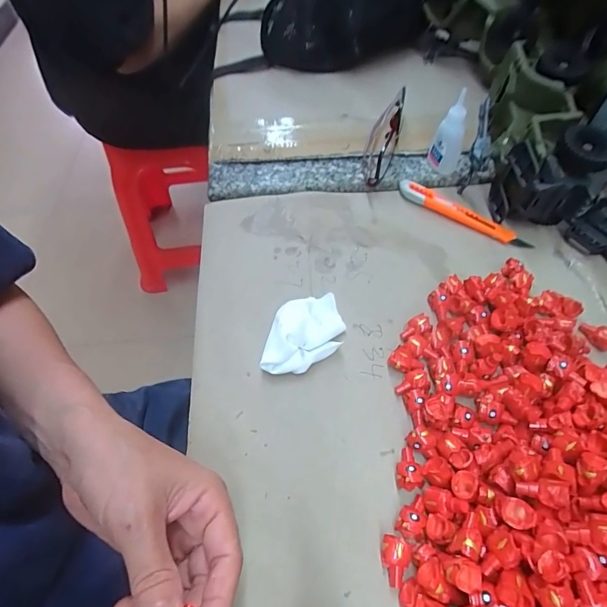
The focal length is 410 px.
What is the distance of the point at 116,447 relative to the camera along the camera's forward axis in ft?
0.69

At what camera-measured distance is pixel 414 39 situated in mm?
587

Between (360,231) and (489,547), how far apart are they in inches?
10.76

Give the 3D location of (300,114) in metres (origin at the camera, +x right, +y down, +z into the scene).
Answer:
(-0.003, -0.219, 0.483)

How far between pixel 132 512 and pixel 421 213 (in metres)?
0.35

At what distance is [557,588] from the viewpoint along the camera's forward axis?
7.46 inches

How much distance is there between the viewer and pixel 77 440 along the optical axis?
0.706 ft

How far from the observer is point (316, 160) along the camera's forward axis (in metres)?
0.44

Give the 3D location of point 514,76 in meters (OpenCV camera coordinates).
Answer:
(0.209, -0.224, 0.415)

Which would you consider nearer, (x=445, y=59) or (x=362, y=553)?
(x=362, y=553)

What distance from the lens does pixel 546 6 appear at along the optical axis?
463 mm

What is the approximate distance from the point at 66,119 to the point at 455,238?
2331mm

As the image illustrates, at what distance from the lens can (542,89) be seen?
1.308 feet

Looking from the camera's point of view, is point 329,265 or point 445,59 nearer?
point 329,265

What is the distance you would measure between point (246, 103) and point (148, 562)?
0.48 meters

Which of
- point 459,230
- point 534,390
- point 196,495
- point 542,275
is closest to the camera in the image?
point 196,495

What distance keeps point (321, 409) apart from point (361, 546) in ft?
0.29

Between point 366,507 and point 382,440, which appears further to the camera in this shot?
point 382,440

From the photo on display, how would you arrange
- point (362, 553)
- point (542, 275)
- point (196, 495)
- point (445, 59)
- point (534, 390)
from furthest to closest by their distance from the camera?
point (445, 59), point (542, 275), point (534, 390), point (362, 553), point (196, 495)

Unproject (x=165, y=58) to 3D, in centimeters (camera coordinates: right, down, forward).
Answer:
(-20.9, -36.9, 62.6)

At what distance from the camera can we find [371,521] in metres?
0.25

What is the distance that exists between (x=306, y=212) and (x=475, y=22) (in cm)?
35.5

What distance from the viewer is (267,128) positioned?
46.5cm
